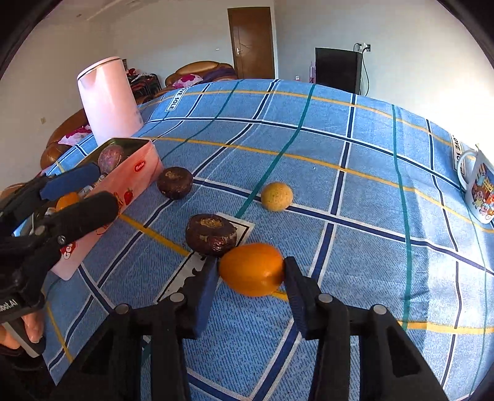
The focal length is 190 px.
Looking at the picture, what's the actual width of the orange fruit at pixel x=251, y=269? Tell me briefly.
Something like 0.039 m.
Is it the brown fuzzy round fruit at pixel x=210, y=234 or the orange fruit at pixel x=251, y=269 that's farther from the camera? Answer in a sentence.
The brown fuzzy round fruit is deeper.
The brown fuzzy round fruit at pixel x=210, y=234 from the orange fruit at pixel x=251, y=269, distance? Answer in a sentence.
It's about 0.040 m.
